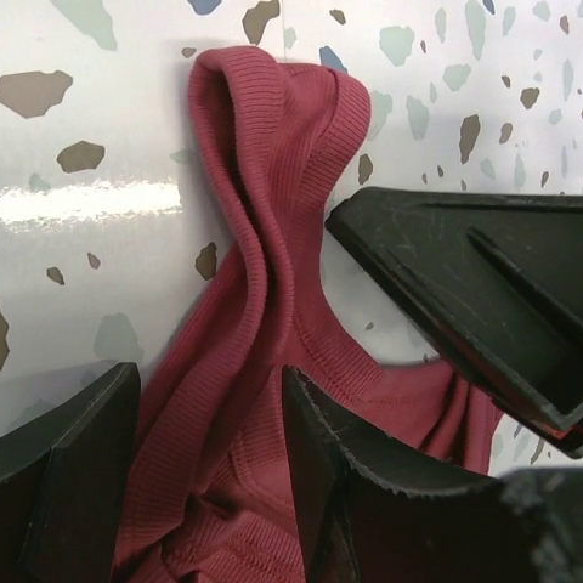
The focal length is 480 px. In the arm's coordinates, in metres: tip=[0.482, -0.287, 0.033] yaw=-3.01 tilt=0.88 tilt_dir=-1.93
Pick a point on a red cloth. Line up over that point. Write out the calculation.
Red cloth: pixel (279, 128)
Going straight down, the gripper lands at: (208, 373)
Error right in the image: about 0.026 m
Error up in the image: about 0.078 m
Image right, in the arm's axes = (cos(yaw), sin(yaw)) = (cos(-3.01), sin(-3.01)) = (-0.991, -0.131)
Image up, in the arm's axes = (-sin(yaw), cos(yaw)) = (0.131, -0.991)
Move = error right * image right + error up * image up = 0.026 * (-0.991, -0.131) + 0.078 * (0.131, -0.991) = (-0.016, -0.081) m
New position = tip + move = (0.482, -0.287) + (-0.016, -0.081) = (0.466, -0.368) m
Length of the move = sqrt((-0.016)^2 + (-0.081)^2) = 0.083 m
Lined up before moving (within 0.02 m)? 0.083 >= 0.02, so no
